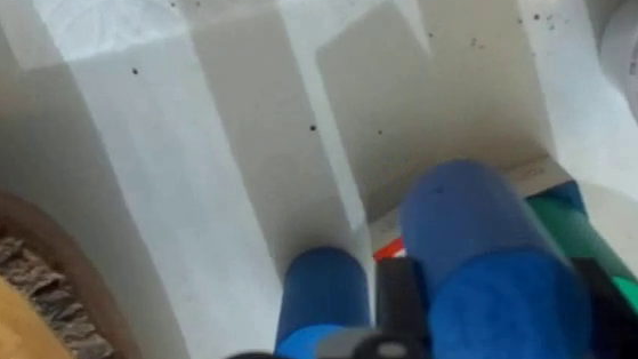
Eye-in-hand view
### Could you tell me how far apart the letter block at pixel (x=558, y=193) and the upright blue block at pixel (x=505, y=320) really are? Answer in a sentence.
The distance is about 0.105 m.

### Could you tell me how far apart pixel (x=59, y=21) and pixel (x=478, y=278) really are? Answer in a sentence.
The distance is about 0.171 m.

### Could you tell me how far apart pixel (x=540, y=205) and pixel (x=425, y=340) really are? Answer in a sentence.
The distance is about 0.116 m.

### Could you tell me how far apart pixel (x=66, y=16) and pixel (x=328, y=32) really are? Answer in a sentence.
The distance is about 0.081 m.

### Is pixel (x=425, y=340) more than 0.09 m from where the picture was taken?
Yes

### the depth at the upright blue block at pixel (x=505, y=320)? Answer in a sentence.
That's 0.151 m.

